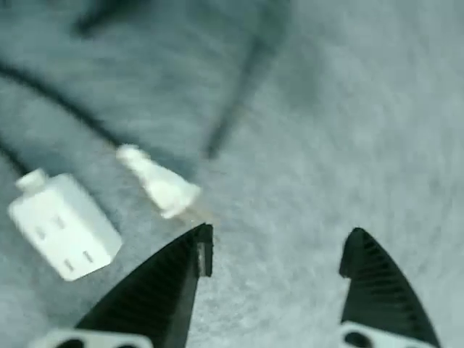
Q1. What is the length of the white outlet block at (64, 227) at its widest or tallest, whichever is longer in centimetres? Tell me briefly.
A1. Looks like 5.9 centimeters.

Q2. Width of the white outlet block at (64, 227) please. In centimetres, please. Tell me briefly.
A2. Best guess: 3.7 centimeters.

